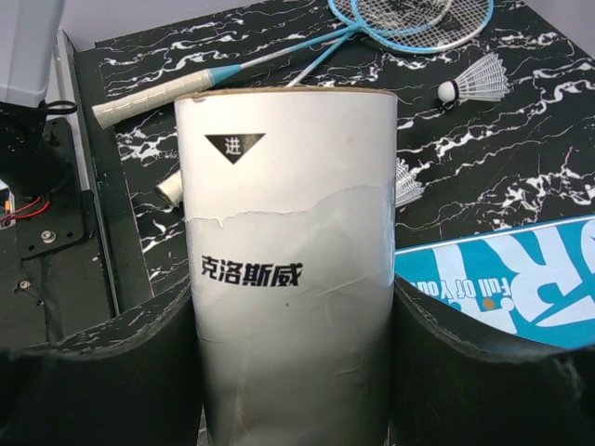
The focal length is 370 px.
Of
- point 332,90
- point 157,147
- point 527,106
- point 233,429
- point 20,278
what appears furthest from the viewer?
point 527,106

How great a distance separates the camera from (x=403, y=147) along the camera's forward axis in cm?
46.8

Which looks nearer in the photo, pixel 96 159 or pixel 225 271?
pixel 225 271

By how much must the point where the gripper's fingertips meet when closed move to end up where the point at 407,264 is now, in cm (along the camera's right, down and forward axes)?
(11.1, 1.9, 22.4)

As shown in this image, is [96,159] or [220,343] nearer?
[220,343]

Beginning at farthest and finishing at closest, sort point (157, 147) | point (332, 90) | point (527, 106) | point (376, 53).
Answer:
point (376, 53), point (527, 106), point (157, 147), point (332, 90)

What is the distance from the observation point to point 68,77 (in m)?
0.531

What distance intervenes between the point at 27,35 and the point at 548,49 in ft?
2.218

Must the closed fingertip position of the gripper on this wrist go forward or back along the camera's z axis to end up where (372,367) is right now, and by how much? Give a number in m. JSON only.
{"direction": "back", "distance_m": 0.055}

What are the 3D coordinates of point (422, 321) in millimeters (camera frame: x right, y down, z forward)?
(30, 23, 89)

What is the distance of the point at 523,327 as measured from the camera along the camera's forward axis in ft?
1.133

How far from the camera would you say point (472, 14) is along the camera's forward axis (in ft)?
1.963

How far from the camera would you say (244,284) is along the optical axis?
0.081 metres

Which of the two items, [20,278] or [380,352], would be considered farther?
[20,278]

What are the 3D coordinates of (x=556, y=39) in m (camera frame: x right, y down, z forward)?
(0.407, -0.299, 0.574)

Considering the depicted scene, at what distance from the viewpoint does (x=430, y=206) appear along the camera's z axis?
0.424 m

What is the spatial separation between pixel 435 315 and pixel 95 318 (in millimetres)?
366

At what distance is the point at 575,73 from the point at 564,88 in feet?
0.136

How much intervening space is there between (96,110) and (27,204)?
0.473ft

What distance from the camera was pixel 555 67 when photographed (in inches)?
21.36

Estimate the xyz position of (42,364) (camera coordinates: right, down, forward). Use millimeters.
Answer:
(-33, 18, 46)

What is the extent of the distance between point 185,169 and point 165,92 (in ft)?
1.523

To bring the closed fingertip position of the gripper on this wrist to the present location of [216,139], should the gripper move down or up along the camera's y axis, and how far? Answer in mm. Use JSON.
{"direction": "up", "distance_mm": 37}

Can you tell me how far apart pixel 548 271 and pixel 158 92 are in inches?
20.22

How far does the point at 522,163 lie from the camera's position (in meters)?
0.455

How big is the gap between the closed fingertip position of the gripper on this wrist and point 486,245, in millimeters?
304

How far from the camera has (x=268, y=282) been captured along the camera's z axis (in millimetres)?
79
